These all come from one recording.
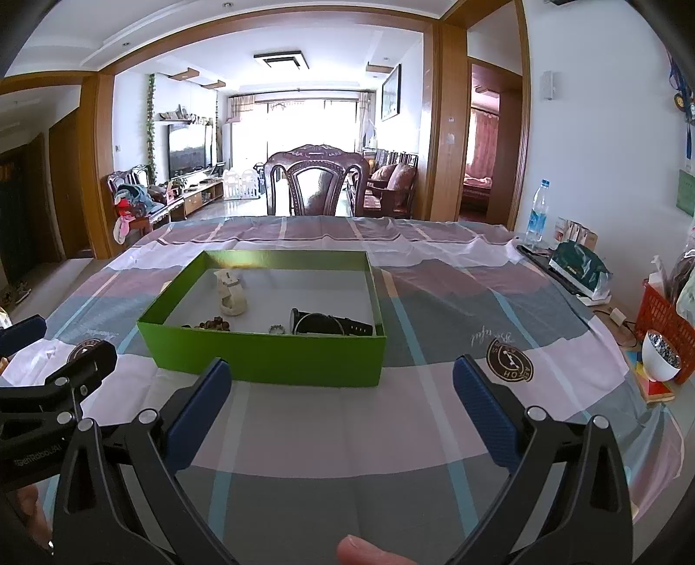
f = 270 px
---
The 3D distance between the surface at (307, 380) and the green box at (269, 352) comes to 0.05 metres.
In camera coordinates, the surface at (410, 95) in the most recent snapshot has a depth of 2.58 metres.
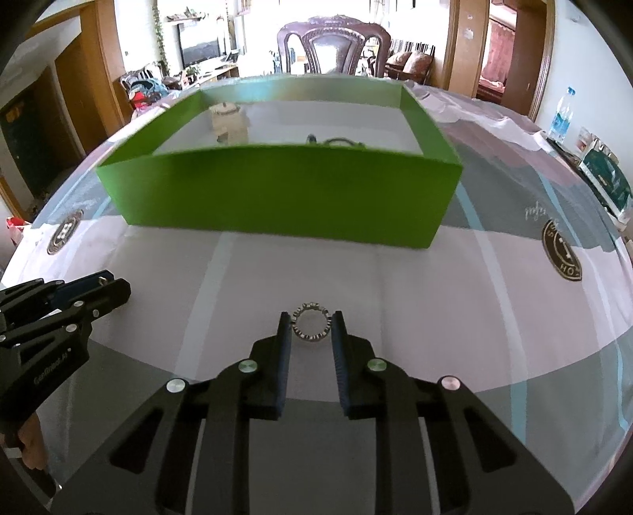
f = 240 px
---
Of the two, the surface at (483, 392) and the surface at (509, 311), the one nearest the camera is the surface at (483, 392).
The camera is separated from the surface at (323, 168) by 0.12 metres.
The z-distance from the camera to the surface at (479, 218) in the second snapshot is 0.19 metres.
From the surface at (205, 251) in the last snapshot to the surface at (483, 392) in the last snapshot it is 0.21 metres.
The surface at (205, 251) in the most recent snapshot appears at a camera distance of 0.17 metres.
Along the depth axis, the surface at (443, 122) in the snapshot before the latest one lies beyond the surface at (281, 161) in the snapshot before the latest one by 0.81 metres.
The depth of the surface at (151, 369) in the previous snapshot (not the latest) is 0.26 metres.
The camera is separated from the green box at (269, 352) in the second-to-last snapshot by 0.24 metres.
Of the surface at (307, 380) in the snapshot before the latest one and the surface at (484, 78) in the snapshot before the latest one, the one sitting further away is the surface at (484, 78) in the snapshot before the latest one.
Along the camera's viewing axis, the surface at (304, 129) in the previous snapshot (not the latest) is 4.94 metres out.
